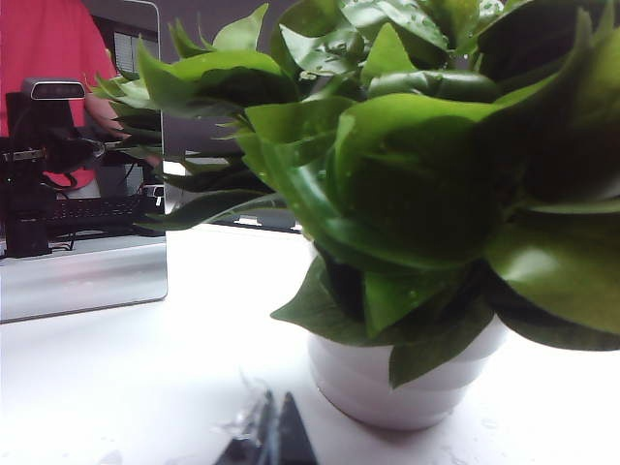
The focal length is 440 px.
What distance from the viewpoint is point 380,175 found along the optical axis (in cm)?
13.0

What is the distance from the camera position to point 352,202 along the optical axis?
13.1cm

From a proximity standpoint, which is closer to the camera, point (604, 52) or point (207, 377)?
point (604, 52)

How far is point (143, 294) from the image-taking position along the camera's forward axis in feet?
1.286

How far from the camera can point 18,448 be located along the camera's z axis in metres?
0.248

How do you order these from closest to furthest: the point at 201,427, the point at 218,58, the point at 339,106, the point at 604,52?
the point at 604,52 → the point at 339,106 → the point at 218,58 → the point at 201,427

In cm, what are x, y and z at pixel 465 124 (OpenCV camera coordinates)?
(4.3, -3.2, 12.9)

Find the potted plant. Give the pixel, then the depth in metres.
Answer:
[417,174], 0.132 metres

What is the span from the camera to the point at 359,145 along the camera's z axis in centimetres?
12.6

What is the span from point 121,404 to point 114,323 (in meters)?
0.088

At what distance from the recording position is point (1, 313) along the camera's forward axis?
0.346 meters

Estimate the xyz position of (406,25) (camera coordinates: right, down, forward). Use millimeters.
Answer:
(36, -86, 182)

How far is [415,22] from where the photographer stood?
18.5 cm

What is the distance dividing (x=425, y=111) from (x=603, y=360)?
0.388 metres

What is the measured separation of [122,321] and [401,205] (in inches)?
11.84

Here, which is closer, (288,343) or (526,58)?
(526,58)

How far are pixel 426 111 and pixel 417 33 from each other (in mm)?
74

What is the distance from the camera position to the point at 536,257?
0.413ft
